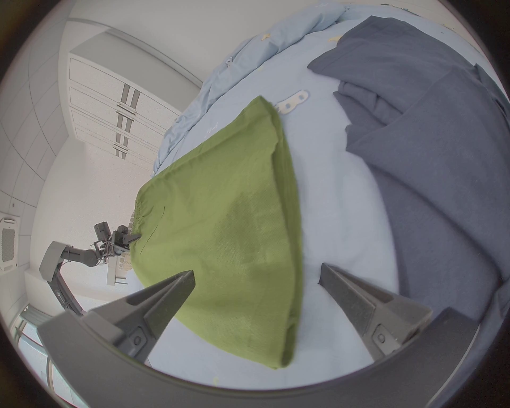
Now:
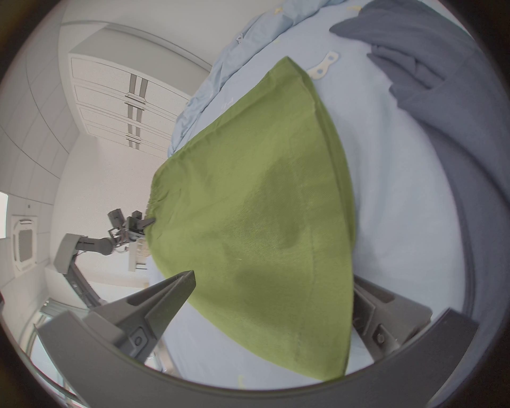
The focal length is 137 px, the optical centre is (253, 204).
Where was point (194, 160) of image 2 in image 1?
[177, 181]
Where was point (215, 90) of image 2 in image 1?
[202, 110]
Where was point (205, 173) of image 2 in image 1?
[187, 194]
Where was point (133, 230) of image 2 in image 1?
[119, 244]
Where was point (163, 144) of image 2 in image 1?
[150, 156]
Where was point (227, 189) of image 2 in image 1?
[204, 212]
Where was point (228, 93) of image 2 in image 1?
[213, 116]
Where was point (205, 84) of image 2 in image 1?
[193, 103]
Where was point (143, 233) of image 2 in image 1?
[127, 247]
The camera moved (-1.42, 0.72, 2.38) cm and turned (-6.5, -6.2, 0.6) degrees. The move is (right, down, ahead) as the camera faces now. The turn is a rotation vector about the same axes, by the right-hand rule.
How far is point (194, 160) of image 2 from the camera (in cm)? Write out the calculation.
Same point in image 1: (177, 181)
Lens distortion: too large to triangulate
Depth by eye ≈ 21.4 cm
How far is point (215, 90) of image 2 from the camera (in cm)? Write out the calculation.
Same point in image 1: (202, 110)
Lens distortion: too large to triangulate
Depth by eye ≈ 41.9 cm
